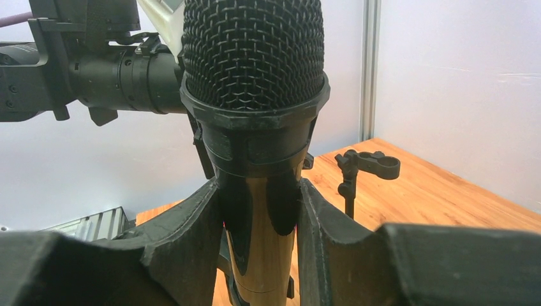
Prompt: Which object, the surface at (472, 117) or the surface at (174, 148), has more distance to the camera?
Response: the surface at (174, 148)

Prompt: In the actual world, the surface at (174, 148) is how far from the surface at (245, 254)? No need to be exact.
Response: 583 mm

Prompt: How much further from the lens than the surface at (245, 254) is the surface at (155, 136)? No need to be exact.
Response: 513 mm

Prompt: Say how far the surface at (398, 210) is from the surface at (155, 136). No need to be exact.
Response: 552 mm

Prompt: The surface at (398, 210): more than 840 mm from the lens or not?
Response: no

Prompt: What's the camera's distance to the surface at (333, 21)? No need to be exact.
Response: 693 mm

